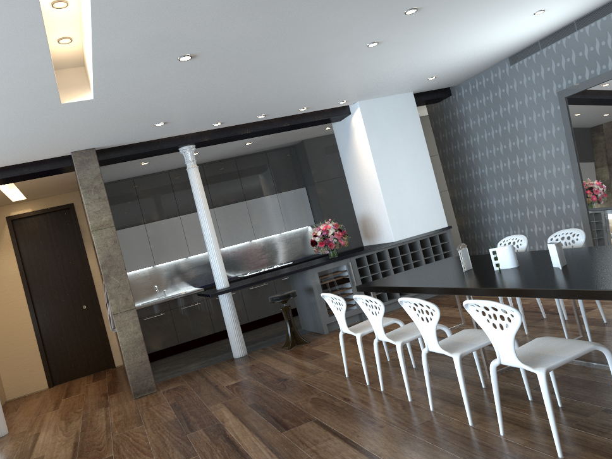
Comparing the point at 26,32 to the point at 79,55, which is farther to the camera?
the point at 79,55

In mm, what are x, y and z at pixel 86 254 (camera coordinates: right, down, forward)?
(-3620, 412, 9246)

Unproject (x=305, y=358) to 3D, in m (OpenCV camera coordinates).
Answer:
(-0.01, 1.47, 6.43)

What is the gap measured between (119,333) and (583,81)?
620cm

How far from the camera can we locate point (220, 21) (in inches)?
155

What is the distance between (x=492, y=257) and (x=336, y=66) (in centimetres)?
264

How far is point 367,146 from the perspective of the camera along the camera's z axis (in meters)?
8.00

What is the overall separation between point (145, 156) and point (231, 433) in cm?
421

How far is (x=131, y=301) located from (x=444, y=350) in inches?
167

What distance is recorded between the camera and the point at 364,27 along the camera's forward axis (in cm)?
486

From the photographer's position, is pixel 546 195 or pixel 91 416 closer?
pixel 91 416

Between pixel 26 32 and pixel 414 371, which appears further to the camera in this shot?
pixel 414 371

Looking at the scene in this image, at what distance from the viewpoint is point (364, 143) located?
807 centimetres

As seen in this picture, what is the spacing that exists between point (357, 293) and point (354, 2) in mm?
4370

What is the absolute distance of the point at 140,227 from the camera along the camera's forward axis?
9347 millimetres

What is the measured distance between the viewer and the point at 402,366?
13.7 feet

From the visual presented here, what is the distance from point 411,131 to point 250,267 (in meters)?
3.95

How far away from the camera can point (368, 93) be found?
762 centimetres

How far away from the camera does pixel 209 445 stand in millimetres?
4331

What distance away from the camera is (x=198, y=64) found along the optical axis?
470cm

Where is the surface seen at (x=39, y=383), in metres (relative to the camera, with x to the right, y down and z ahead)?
(-4.20, 2.43, 8.84)

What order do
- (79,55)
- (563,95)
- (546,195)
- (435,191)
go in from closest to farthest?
(79,55)
(563,95)
(546,195)
(435,191)

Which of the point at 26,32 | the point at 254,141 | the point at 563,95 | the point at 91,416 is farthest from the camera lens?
the point at 254,141
